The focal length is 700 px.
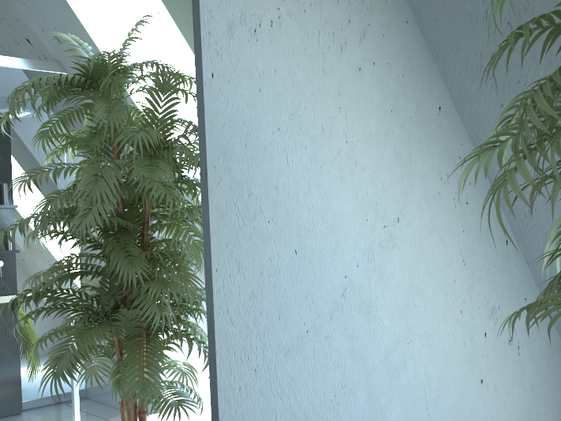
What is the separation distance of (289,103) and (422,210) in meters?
0.66

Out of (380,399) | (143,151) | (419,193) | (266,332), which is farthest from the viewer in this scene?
(419,193)

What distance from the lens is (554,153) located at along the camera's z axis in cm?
103

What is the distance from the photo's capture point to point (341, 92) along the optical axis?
2088 millimetres

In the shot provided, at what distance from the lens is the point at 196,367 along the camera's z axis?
1716 millimetres

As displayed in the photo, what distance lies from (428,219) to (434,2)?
27.8 inches

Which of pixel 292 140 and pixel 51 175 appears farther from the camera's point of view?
pixel 292 140

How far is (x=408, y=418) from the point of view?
2227mm

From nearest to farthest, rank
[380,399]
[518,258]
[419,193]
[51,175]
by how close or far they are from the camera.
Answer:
[51,175], [380,399], [419,193], [518,258]

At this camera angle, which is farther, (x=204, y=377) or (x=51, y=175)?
(x=204, y=377)

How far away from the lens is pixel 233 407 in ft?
5.79

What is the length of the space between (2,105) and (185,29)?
1.68 feet

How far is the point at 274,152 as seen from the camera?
190 centimetres

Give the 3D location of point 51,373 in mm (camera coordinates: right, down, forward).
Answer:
(-483, 343, 1471)

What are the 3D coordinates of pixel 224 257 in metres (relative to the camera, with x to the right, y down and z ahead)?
(-0.14, 0.12, 1.77)

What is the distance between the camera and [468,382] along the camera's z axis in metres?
2.46

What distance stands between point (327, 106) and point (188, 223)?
592 millimetres

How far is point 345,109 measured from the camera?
2.10 meters

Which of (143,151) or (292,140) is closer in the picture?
(143,151)

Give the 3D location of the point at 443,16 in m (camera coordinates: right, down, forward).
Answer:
(0.53, -0.63, 2.28)

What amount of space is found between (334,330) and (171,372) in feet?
1.81

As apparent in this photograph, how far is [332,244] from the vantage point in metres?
2.03

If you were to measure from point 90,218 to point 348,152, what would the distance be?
853 mm
